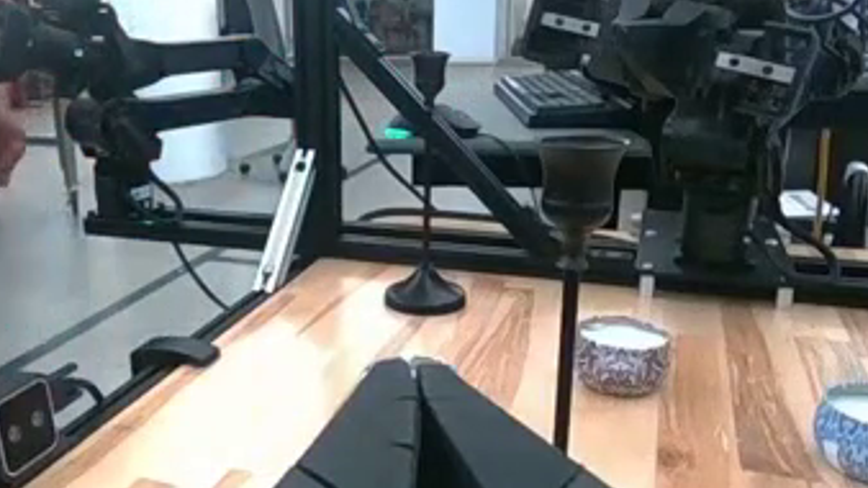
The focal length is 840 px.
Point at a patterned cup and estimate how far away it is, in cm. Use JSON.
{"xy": [622, 363], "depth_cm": 53.5}
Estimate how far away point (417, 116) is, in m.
0.774
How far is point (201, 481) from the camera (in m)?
0.457
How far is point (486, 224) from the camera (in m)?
0.843
